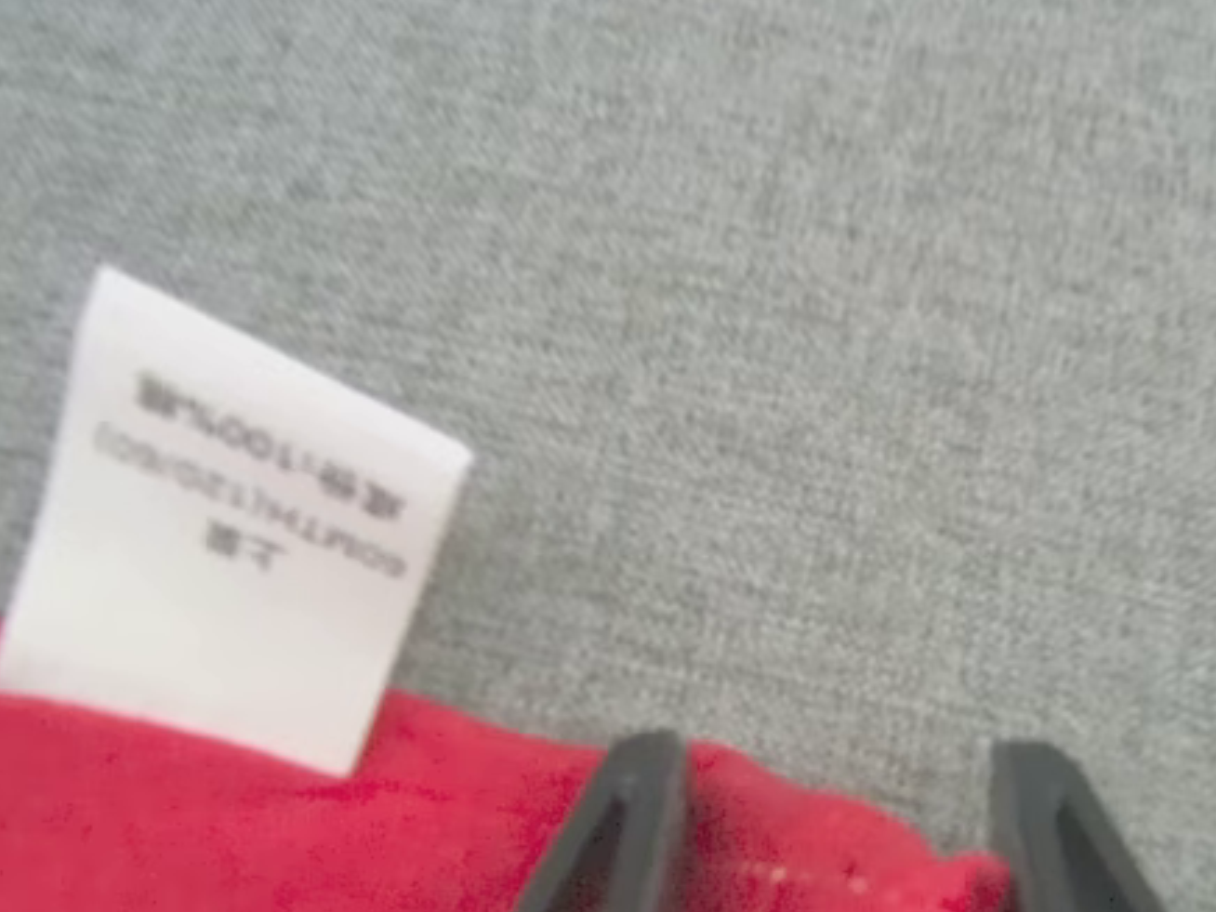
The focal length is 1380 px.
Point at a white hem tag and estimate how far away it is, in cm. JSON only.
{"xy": [227, 520], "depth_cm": 9.4}
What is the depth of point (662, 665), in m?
0.115
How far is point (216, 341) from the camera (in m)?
0.088
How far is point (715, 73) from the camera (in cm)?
13.8
